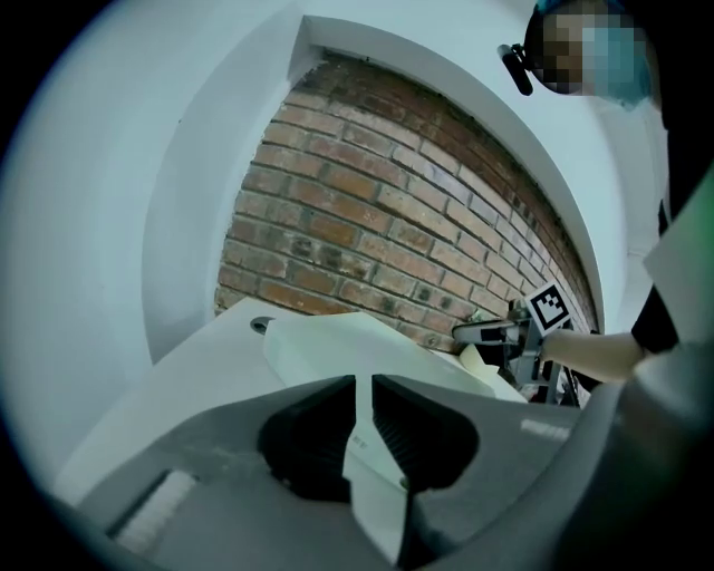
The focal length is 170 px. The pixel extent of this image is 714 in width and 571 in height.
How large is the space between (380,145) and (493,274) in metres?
0.484

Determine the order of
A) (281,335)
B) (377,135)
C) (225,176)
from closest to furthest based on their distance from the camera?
(281,335)
(225,176)
(377,135)

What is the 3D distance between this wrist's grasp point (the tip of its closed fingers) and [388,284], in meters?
0.304

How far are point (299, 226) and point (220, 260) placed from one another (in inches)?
8.21

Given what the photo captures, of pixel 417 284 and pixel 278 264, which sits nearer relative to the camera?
pixel 278 264

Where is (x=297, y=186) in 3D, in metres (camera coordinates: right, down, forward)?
(-0.136, -0.220, 0.317)

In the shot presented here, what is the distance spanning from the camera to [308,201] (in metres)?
0.328

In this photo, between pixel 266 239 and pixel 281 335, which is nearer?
pixel 281 335

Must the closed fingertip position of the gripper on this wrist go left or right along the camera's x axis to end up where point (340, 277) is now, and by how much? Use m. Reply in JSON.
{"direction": "left", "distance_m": 0.054}

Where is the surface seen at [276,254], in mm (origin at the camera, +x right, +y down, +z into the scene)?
(-187, -75, 344)

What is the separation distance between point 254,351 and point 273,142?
42.8 centimetres

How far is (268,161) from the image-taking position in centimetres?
29.0

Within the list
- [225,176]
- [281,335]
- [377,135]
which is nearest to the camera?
[281,335]

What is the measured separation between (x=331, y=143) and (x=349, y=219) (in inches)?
7.18

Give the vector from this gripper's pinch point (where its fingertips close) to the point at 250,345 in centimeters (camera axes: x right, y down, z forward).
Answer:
(-17.8, 3.4, 11.6)

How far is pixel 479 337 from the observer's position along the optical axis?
21.2cm

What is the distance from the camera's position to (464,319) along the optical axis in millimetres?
467

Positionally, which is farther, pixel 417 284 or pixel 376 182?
pixel 417 284

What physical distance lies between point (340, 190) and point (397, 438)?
1.311ft

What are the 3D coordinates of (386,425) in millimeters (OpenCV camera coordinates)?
(16, 83, 85)

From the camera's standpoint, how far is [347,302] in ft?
1.301

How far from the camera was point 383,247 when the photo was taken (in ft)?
1.238

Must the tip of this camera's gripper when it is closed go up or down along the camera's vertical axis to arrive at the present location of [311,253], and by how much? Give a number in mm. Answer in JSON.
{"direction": "up", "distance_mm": 131}

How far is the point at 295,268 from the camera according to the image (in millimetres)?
358

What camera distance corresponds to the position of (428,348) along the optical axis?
1.545 feet

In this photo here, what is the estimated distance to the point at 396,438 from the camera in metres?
0.076

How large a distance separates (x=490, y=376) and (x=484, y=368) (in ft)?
0.172
